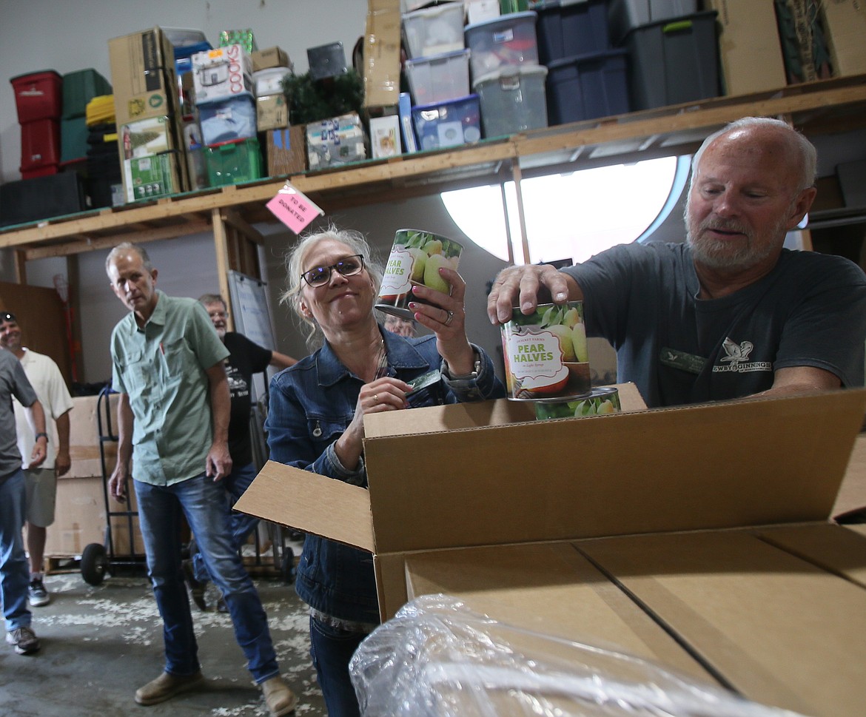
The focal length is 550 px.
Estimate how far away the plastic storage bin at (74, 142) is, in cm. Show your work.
Edge pixels: (75, 117), (74, 161)
True span ≈ 34.6 cm
Span in pixels = sqrt((75 - 74)^2 + (161 - 117)^2) = 44 px
Distance from the camera = focal length * true span / span in pixels = 550 * 34.6 / 44 = 432.5 cm
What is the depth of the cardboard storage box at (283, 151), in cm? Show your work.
Edge pixels: (287, 127), (287, 176)
True span ≈ 32.7 cm
Span in pixels = 176 - 127 = 49 px
Distance from the camera = focal length * true span / span in pixels = 550 * 32.7 / 49 = 367.0 cm
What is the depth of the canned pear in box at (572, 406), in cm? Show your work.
Edge pixels: (533, 408), (619, 398)
True span ≈ 11.5 cm
Span in pixels = sqrt((619 - 533)^2 + (408 - 398)^2) = 87 px
Distance from the camera = focal length * true span / span in pixels = 550 * 11.5 / 87 = 72.7 cm
